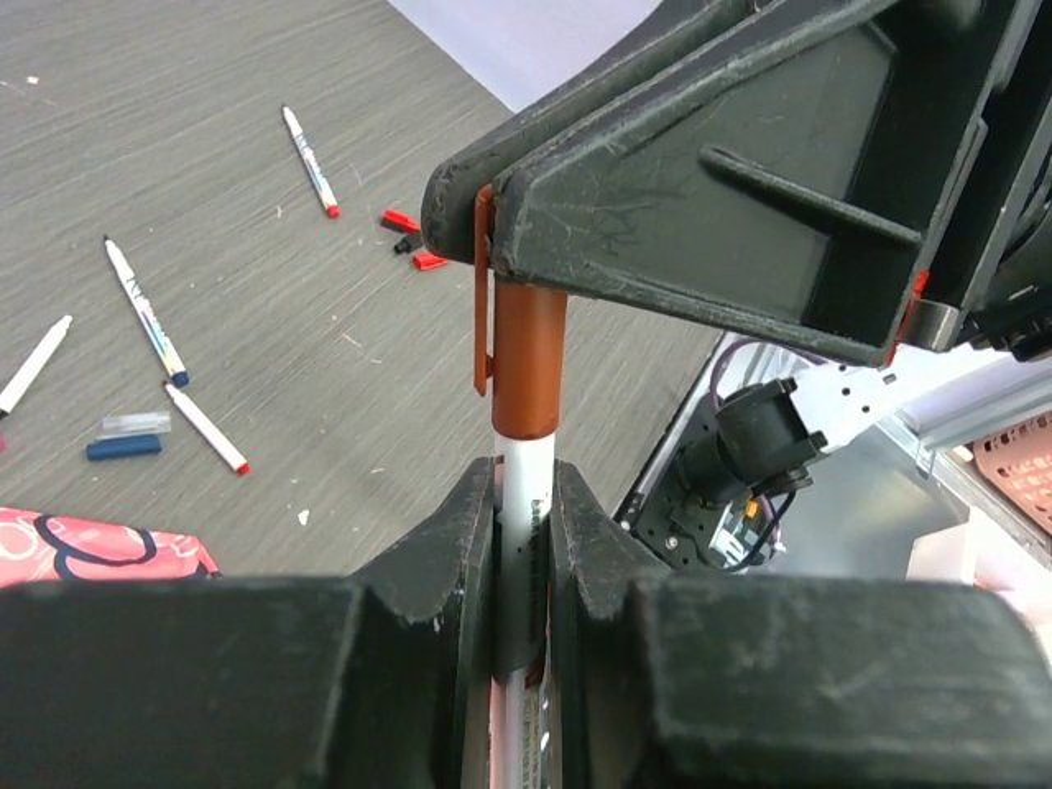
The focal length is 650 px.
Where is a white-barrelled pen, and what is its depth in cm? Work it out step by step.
Position in the image: (181, 398)
Opposite edges: (166, 383), (247, 473)
Size in the image = sqrt((247 - 166)^2 + (473 - 383)^2) = 121 px
True size: about 8.5 cm
Depth = focal length * true size / size in the image = 650 * 8.5 / 121 = 45.7 cm
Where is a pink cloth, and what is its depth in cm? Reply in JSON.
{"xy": [41, 546], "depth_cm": 35.6}
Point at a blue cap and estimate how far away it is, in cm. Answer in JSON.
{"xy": [129, 444], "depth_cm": 41.8}
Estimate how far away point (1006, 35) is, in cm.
10.5
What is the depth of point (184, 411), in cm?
44.5
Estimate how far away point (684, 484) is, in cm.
59.5
